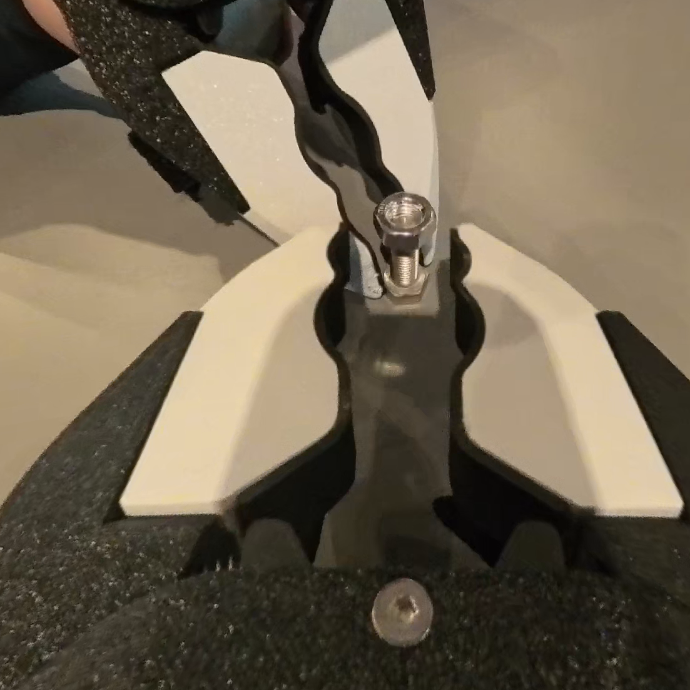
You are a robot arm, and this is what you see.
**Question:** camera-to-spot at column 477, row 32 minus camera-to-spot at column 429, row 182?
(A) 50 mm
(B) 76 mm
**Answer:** B

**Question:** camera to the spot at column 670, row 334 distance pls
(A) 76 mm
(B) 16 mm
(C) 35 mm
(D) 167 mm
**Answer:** D

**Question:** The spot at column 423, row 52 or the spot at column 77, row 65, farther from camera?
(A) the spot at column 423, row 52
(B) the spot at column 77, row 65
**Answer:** B

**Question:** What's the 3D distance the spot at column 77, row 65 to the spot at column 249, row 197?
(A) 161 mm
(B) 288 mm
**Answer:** A

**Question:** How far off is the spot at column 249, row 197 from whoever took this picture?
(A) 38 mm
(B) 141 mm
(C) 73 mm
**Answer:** B

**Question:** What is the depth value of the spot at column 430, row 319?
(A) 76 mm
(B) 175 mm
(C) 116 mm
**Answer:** B

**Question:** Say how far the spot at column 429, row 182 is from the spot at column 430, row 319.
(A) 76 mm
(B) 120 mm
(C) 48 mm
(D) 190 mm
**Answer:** C

